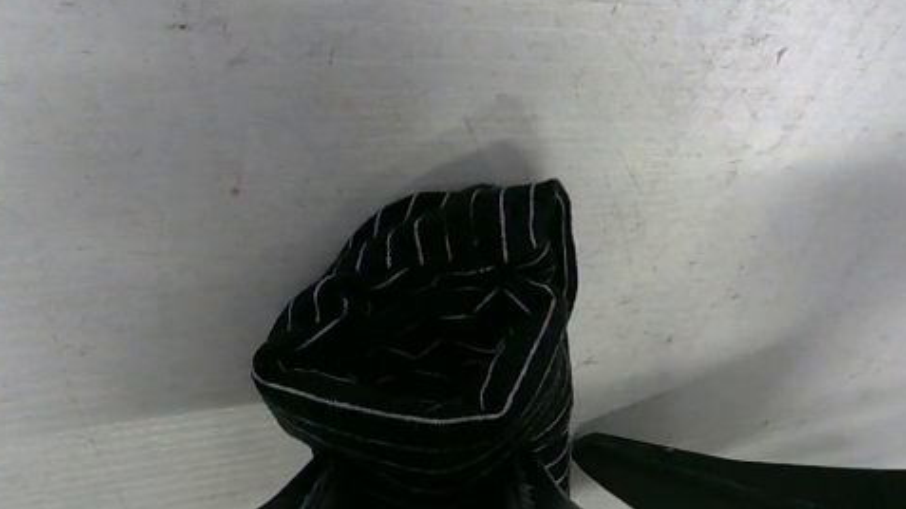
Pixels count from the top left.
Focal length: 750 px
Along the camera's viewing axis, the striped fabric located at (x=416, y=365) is 13.3 centimeters out.
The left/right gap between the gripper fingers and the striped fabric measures 0.2 centimeters to the left.
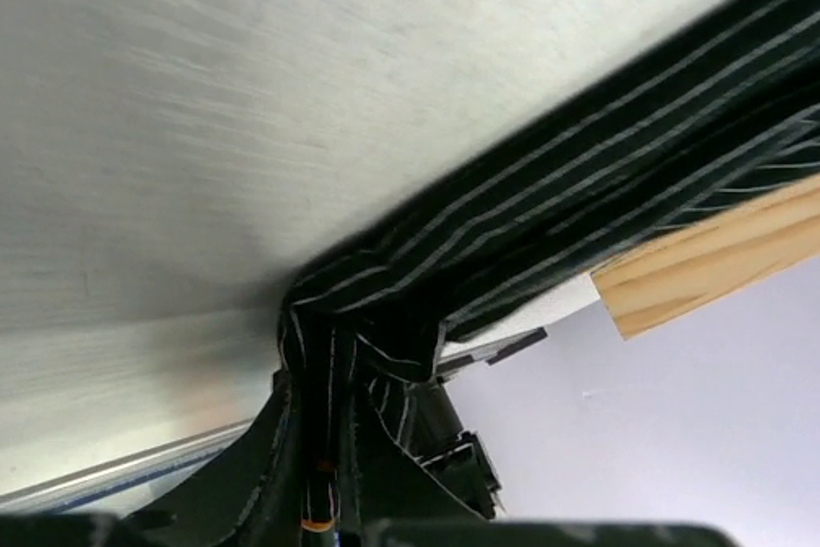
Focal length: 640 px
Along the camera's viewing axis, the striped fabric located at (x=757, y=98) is 11.4 centimeters out.
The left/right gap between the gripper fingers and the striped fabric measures 7.8 centimeters to the right.
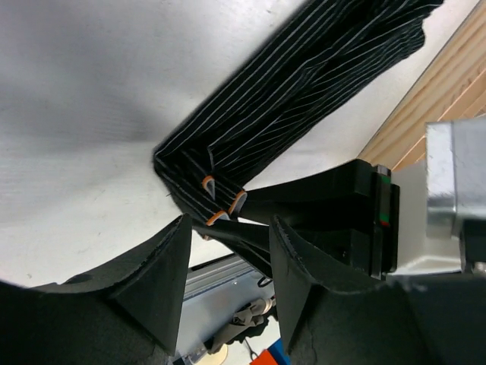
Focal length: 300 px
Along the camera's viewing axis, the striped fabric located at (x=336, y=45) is 18.7 centimeters out.
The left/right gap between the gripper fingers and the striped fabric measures 6.3 centimeters to the right.
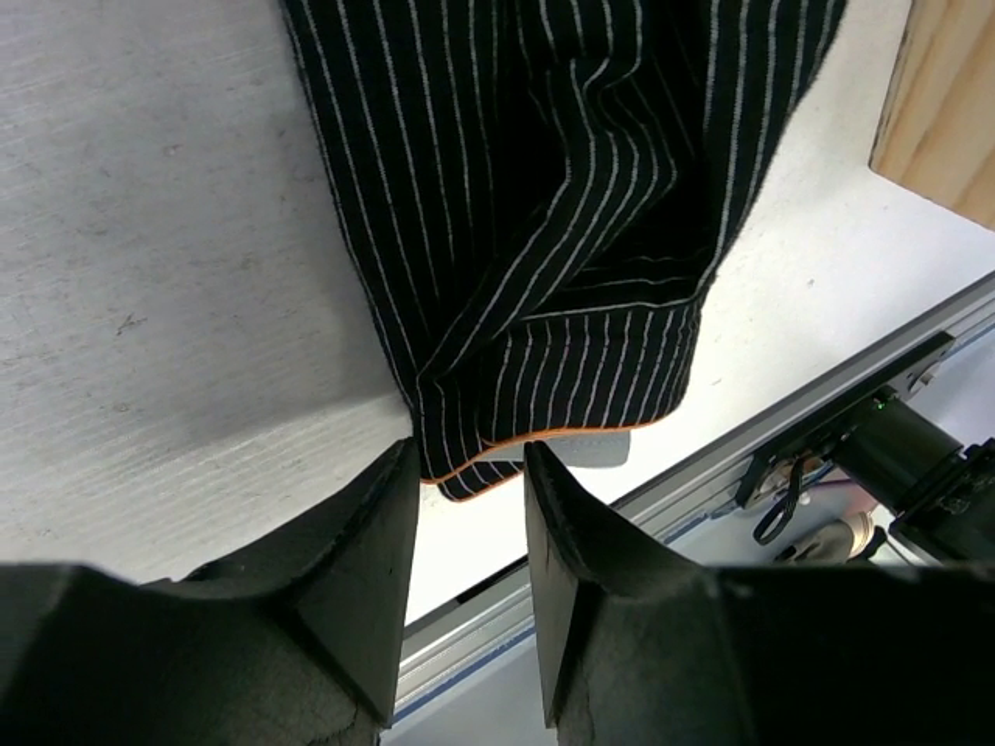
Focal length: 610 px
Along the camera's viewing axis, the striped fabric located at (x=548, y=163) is 11.6 centimeters out.
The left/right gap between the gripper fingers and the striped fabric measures 1.5 centimeters to the right.
